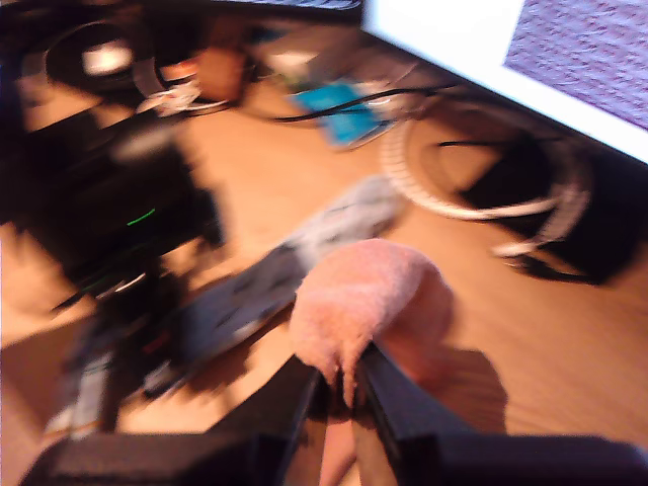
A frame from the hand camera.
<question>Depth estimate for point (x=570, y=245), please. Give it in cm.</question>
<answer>47.4 cm</answer>
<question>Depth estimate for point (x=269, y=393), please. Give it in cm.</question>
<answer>9.1 cm</answer>
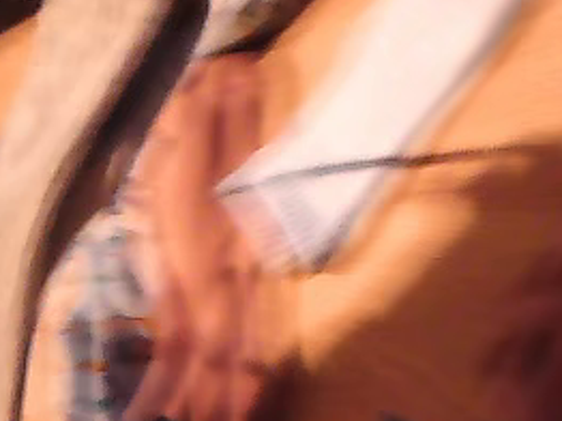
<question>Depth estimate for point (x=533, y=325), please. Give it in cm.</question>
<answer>28.1 cm</answer>
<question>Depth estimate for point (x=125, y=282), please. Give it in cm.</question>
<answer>43.2 cm</answer>
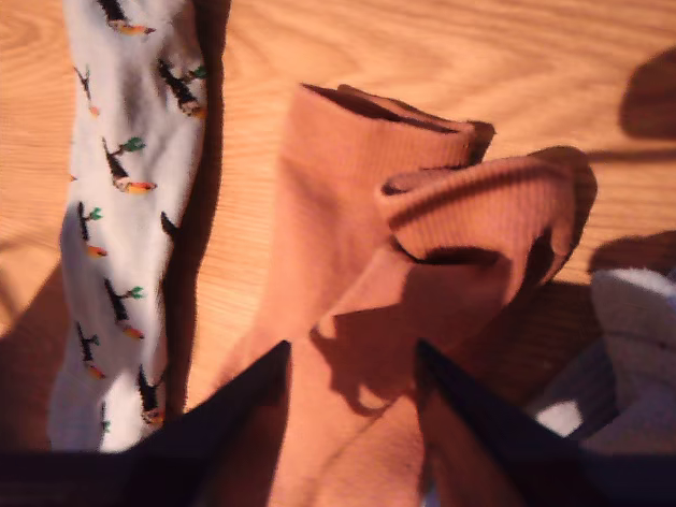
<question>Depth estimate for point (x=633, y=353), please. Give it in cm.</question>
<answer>12.2 cm</answer>
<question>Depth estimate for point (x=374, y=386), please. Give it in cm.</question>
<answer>15.6 cm</answer>
